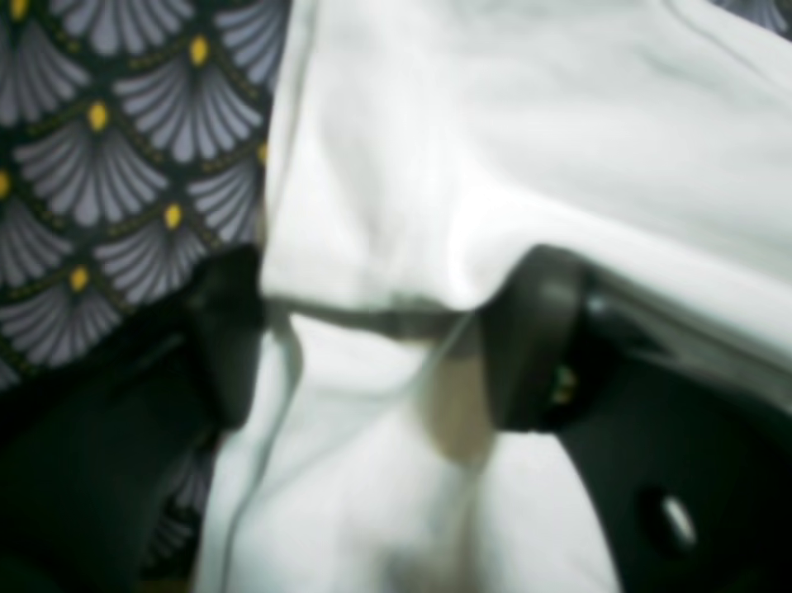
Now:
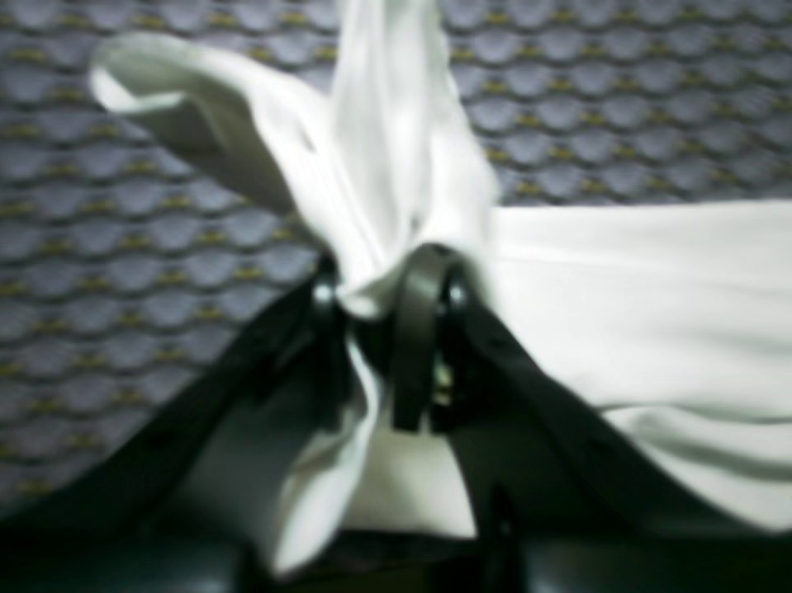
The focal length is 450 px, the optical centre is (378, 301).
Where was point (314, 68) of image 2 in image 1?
out of view
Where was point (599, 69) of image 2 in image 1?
out of view
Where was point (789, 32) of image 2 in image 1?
out of view
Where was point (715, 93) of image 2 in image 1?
out of view
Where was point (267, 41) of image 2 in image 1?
out of view
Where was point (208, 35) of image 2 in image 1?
out of view
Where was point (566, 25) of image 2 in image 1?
out of view
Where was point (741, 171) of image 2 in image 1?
out of view
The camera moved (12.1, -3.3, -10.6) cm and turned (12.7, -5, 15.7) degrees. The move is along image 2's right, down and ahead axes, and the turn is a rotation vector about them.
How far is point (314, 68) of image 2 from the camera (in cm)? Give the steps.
In image 1: out of view, so can't triangulate
Depth by eye ≈ 24.0 cm
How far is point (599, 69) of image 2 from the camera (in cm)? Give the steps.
In image 1: out of view, so can't triangulate
Depth by eye ≈ 24.9 cm
